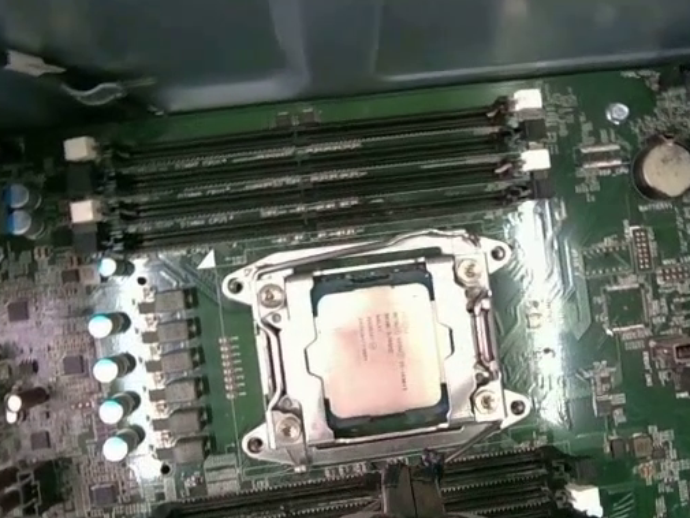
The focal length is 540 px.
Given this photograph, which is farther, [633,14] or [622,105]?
[622,105]

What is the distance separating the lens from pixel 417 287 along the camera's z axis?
7.33 inches

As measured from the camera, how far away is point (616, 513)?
0.191 meters

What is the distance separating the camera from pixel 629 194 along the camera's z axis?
7.76 inches

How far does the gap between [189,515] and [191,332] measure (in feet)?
0.208

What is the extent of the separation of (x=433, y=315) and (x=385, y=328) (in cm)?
1.8

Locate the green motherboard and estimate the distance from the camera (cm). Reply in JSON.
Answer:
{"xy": [625, 310], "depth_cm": 19.5}

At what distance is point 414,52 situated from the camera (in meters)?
0.174

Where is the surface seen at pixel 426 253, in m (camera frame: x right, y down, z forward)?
(0.029, -0.002, 0.190)

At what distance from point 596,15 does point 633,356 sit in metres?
0.119

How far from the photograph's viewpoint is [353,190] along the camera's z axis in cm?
19.4

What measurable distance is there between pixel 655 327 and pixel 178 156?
185mm

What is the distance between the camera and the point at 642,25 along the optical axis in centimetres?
16.9

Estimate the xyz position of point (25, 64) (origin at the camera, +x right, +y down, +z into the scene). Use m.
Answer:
(-0.087, -0.053, 0.154)

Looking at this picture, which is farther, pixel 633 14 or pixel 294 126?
pixel 294 126

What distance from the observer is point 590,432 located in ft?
0.630

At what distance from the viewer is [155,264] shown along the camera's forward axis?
0.195 metres

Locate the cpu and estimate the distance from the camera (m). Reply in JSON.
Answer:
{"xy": [379, 351], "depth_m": 0.185}
